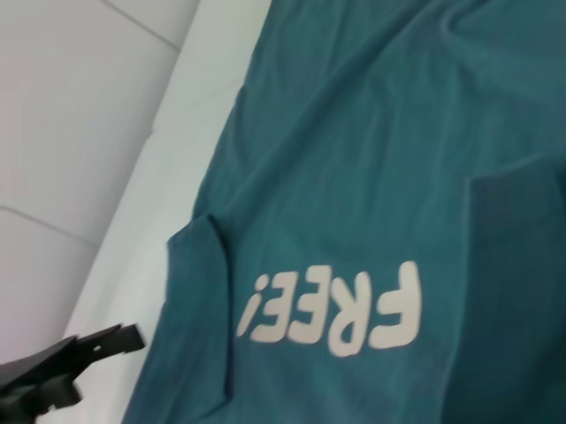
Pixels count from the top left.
So how far away from us is the surface at (441, 358) in this picture, in centimeters?
26.0 centimetres.
Estimate, in the real 3D scene, the distance from the surface at (535, 75) to the surface at (264, 115). In centimeters, please.
30.7 centimetres.
Work out how far the surface at (441, 358) is from the surface at (366, 170). In centimeters, please.
15.0 centimetres.
